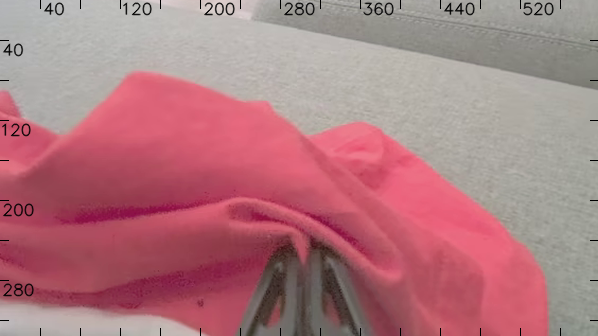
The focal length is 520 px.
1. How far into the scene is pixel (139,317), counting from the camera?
approx. 13.0 centimeters
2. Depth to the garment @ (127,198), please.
approx. 13.5 centimeters
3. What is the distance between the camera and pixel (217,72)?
approx. 35.9 centimeters
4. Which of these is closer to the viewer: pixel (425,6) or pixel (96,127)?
pixel (96,127)
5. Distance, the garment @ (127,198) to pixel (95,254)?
approx. 1.7 centimeters
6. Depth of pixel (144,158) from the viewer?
approx. 13.4 centimeters
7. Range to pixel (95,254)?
approx. 13.5 centimeters
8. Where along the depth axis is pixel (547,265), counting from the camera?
approx. 21.2 centimeters
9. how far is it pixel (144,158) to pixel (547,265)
approx. 16.8 centimeters
